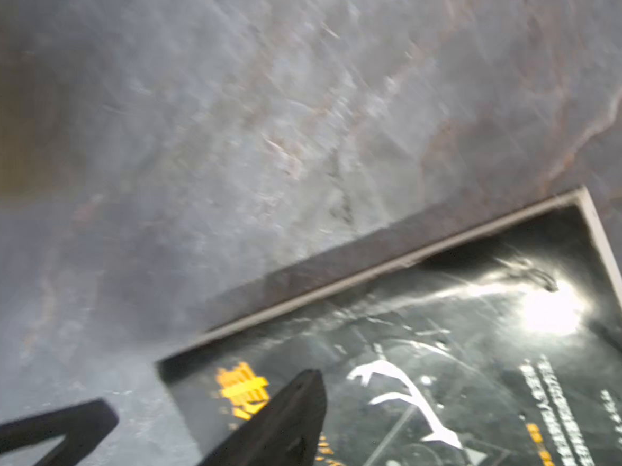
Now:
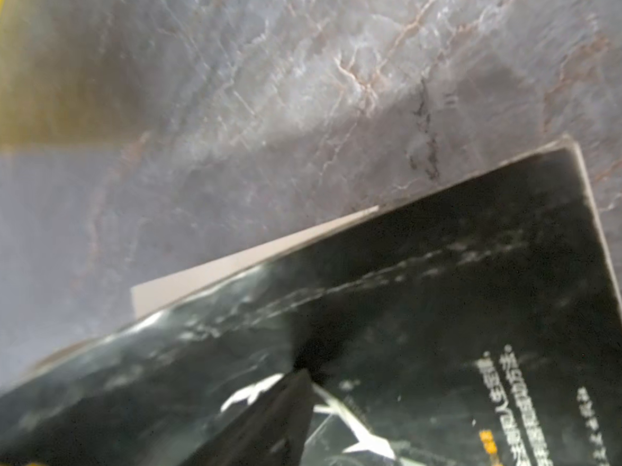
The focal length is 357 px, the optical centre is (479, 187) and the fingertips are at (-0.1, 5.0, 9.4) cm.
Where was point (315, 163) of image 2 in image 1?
[256, 216]
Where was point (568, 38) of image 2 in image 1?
[431, 122]
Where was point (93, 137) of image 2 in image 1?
[42, 199]
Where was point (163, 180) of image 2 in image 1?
[118, 235]
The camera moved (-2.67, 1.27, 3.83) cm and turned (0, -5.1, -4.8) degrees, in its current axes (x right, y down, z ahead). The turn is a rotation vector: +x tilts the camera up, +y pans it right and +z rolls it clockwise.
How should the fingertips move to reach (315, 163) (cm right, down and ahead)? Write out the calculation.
Same point in image 1: (256, 216)
Lens distortion: small, but non-square pixels can throw off triangulation
Estimated depth ≈ 13.3 cm
Right of the camera = (x - centre x) · depth / focal length = (315 - 479) · 13.3 / 357 = -6.1 cm
Down from the camera = (y - centre y) · depth / focal length = (163 - 187) · 13.3 / 357 = -0.9 cm
Offset = (right, down, depth) - fingertips = (-6.1, -0.9, 13.3) - (-0.1, 5.0, 9.4) = (-6.0, -5.9, 3.9) cm
Between the fingers? no
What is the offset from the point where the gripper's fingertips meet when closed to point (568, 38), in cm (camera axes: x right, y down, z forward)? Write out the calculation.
Same point in image 1: (431, 122)
Lens distortion: small
Corrected for the turn = (431, 122) rotated by (0, 5.1, 4.8) degrees = (469, 120)
Parallax in x = 469 - 568 = -99 px
Pixels from centre = 469 - 479 = -10 px
Depth = (focal length · move right - pixels from centre · move ahead) / parallax = (357 · (-2.67) - (-10) · 3.83) / (-99) = (-953.19 - (-38.3)) / (-99) = -914.89 / (-99) = 9.2 cm
Right of the camera ≈ 2.3 cm
Down from the camera ≈ -3.6 cm
Offset = (right, down, depth) - fingertips = (2.3, -3.6, 9.2) - (-0.1, 5.0, 9.4) = (2.4, -8.6, -0.2) cm
Between the fingers? no
